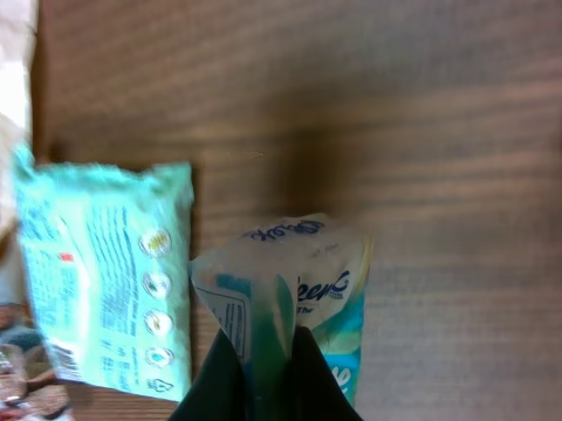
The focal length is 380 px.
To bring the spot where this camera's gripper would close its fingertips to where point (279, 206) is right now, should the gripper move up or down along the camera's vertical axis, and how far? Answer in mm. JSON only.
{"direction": "up", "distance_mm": 36}

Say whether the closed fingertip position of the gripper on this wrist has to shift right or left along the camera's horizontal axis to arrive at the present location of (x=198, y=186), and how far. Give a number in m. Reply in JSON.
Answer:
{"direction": "left", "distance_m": 0.035}

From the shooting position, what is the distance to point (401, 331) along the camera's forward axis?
17.0 centimetres

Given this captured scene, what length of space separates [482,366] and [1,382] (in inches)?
8.60

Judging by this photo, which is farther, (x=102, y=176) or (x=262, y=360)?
(x=102, y=176)

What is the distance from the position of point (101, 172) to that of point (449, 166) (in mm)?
135

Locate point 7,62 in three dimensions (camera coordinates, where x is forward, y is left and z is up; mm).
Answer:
(150, 110, 59)

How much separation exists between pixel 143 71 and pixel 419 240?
134mm

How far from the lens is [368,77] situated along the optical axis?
0.470 feet

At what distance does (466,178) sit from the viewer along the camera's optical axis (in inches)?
5.80

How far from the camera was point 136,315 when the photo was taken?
0.528 feet

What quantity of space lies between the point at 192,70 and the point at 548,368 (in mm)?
197

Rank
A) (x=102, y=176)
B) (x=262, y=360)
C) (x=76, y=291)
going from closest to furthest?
1. (x=262, y=360)
2. (x=102, y=176)
3. (x=76, y=291)

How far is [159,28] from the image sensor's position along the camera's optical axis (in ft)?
0.494

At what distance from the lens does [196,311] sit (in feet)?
0.608

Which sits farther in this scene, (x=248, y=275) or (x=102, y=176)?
(x=102, y=176)

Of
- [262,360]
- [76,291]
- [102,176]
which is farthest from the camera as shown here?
[76,291]

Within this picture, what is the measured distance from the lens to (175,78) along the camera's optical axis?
0.509 ft

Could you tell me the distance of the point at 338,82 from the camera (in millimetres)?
145

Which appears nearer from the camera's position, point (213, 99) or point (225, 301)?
point (225, 301)

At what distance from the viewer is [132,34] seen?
0.153m

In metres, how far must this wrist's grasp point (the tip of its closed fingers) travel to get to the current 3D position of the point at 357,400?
0.113

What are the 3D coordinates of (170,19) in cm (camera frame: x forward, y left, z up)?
(14.9, 4.4, 7.6)

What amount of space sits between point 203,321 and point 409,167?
0.119 meters

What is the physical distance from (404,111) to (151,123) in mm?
104

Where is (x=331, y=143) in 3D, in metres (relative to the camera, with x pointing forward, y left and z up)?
(0.152, -0.020, 0.027)

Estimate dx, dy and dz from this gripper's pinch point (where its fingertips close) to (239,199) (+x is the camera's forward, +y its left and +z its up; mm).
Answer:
(70, 17, 39)
